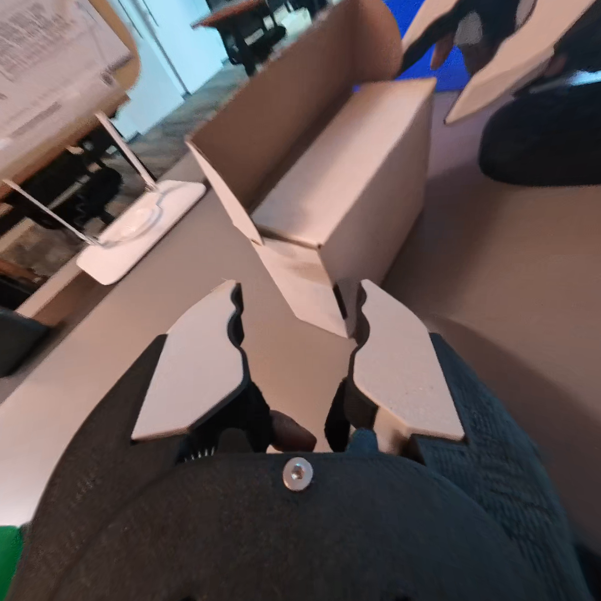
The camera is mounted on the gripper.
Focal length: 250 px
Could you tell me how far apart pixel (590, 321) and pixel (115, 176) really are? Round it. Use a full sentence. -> Pixel (590, 321) and pixel (115, 176) are 2.19 m apart.
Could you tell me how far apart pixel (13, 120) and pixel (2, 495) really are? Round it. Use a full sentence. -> Pixel (13, 120) and pixel (2, 495) are 0.38 m apart.
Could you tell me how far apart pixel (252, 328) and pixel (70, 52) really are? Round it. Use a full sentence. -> Pixel (252, 328) and pixel (70, 52) are 0.40 m apart.
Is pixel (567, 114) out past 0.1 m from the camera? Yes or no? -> Yes
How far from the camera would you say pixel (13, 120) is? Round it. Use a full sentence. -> The z-distance from the camera to pixel (13, 120) is 0.28 m.
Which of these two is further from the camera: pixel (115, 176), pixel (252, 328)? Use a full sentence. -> Of the pair pixel (115, 176) and pixel (252, 328), the one farther out is pixel (115, 176).
